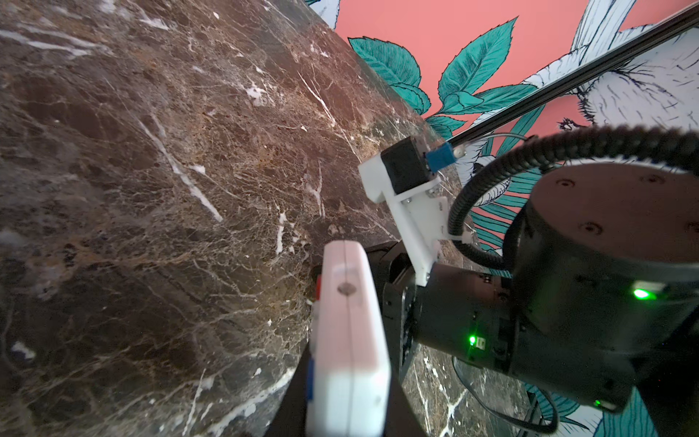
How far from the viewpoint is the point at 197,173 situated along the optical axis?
191mm

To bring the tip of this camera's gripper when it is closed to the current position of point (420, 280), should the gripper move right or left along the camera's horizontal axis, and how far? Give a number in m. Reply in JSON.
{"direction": "right", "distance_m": 0.055}

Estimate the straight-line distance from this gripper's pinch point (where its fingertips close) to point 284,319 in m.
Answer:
0.13

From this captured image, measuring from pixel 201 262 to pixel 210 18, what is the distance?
234 mm

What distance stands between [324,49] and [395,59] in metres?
0.25

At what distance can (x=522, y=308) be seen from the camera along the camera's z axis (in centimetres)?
13.1

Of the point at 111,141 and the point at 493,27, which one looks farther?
the point at 493,27

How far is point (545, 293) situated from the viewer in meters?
0.11

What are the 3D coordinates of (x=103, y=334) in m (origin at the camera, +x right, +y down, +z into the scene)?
(-0.126, 0.061, 0.129)

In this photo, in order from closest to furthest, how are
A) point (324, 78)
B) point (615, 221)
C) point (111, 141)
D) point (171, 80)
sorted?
point (615, 221), point (111, 141), point (171, 80), point (324, 78)

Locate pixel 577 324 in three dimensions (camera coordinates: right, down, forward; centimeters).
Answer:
(9.9, 4.5, 10.3)

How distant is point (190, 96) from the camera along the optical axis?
0.21m

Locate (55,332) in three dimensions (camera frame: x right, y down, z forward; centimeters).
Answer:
(-13.8, 5.5, 11.8)

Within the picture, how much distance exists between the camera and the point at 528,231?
0.11 metres

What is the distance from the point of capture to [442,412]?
0.32 metres

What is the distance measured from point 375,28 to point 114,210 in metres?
0.55

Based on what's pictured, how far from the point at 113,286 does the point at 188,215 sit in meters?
0.06

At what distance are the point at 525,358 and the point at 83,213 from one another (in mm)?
260

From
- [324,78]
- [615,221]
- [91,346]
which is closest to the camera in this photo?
[615,221]

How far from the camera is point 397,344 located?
0.15 m

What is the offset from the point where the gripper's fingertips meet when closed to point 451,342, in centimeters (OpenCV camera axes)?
(7.2, 2.9, 6.5)

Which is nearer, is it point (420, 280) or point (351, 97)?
point (420, 280)

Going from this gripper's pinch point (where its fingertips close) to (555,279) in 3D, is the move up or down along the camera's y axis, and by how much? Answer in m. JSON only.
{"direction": "up", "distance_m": 0.024}

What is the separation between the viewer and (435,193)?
17.7 cm

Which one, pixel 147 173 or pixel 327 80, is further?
pixel 327 80

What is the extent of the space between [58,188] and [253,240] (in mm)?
115

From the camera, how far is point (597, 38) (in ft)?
1.99
